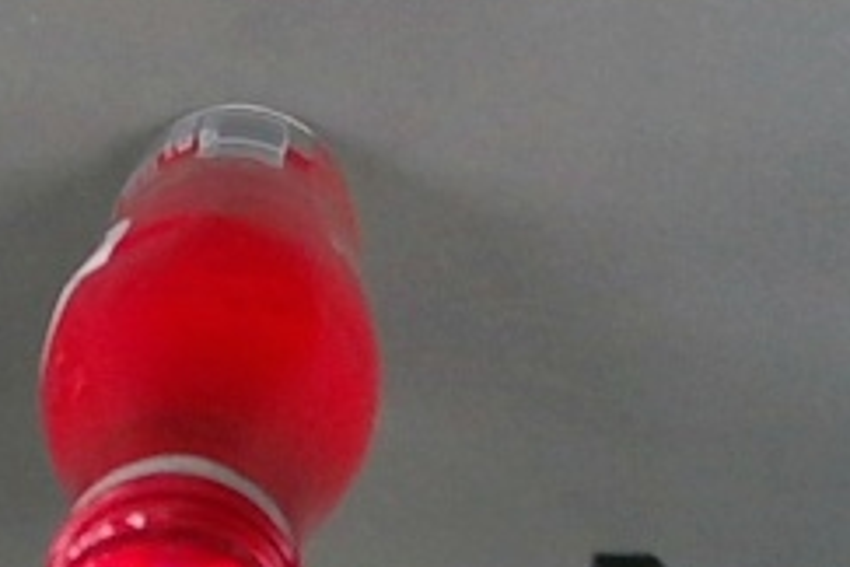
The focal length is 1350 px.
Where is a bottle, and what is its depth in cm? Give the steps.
Position in the image: (215, 358)
Endpoints: (46, 440), (361, 455)
Apparent size = √((361 - 46)² + (455 - 440)²) = 315 px
Physical size ≈ 4.4 cm
Depth = focal length · physical size / apparent size = 1350 · 4.4 / 315 = 18.9 cm
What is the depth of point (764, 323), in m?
0.309
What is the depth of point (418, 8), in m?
0.296
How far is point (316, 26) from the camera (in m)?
0.296
